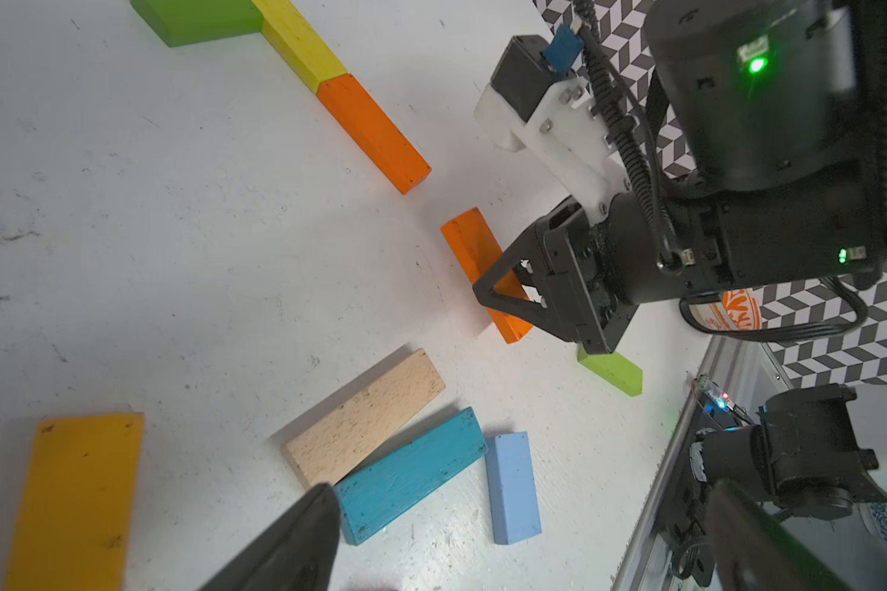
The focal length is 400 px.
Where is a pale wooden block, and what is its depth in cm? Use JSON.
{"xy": [342, 438], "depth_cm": 21.2}
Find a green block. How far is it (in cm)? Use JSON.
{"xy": [194, 9], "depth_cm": 24.4}
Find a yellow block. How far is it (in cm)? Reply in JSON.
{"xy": [71, 538], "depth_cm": 14.4}
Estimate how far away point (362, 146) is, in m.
0.30
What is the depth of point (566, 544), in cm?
28.5
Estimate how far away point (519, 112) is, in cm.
19.7
